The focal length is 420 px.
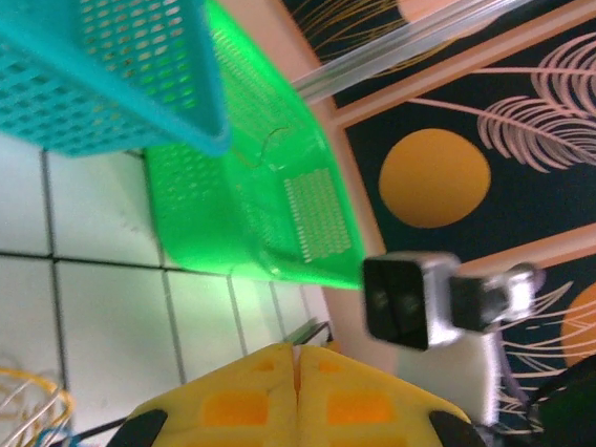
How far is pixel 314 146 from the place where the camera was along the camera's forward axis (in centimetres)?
63.0

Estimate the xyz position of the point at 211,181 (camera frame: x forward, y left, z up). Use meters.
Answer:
(0.292, 0.061, 0.030)

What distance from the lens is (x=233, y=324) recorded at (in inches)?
15.83

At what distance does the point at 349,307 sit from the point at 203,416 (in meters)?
0.682

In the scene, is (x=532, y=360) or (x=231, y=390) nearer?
(x=231, y=390)

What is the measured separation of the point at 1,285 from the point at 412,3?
724 millimetres

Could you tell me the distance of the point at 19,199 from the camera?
0.232 m

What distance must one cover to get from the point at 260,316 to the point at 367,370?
1.286 ft

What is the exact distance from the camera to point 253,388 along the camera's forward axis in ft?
0.235

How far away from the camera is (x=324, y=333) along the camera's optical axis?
58.2cm

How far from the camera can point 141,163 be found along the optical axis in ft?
1.143

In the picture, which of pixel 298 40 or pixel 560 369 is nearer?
pixel 560 369

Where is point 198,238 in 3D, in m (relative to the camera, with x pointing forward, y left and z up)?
(0.310, 0.075, -0.011)

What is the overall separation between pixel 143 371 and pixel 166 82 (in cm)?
20.0

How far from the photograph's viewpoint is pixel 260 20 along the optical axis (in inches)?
25.24

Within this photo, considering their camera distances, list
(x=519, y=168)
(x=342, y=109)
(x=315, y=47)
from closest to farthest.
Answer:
(x=519, y=168), (x=315, y=47), (x=342, y=109)

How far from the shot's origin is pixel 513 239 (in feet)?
2.180

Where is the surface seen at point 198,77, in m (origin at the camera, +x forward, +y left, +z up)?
(0.283, 0.069, 0.101)

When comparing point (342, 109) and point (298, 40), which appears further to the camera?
point (342, 109)

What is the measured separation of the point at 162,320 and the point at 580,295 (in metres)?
0.604

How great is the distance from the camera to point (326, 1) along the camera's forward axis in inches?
25.30

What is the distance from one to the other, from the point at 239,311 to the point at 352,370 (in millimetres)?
355

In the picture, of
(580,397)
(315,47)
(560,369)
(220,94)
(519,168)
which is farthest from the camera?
(315,47)
